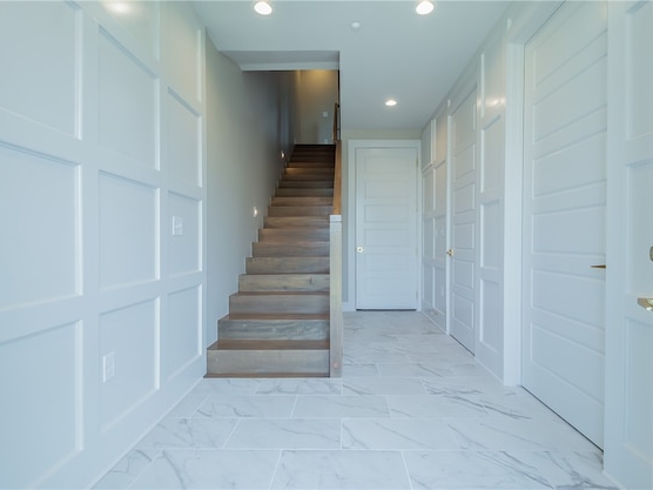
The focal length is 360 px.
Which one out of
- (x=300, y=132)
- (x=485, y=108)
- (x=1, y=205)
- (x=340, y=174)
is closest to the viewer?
(x=1, y=205)

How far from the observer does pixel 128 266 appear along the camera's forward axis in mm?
1765

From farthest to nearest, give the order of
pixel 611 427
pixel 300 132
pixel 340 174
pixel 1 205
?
pixel 300 132
pixel 340 174
pixel 611 427
pixel 1 205

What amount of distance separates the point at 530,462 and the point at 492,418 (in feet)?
1.28

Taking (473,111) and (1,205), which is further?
(473,111)

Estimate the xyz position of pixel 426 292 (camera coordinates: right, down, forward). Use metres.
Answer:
(1.35, 0.63, 4.70)

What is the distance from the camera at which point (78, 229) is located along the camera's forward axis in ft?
4.68

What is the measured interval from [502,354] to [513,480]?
109 cm

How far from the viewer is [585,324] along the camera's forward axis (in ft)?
5.59

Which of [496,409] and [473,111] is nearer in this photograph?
[496,409]

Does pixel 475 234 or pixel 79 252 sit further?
pixel 475 234

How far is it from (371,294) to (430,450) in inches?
136

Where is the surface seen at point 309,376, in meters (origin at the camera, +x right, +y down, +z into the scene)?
(-0.12, 0.96, 2.61)

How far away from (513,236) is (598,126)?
86 centimetres

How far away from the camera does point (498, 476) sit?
145cm

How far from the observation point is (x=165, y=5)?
2.10 meters

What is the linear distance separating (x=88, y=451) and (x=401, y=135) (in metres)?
4.74

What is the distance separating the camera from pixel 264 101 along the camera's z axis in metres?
4.45

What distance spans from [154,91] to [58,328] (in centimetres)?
134

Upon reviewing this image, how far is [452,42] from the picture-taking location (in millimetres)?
2698

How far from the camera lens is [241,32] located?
8.91ft

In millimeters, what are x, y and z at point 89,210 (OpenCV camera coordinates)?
(-937, -135, 1471)

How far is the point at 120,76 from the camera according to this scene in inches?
67.1
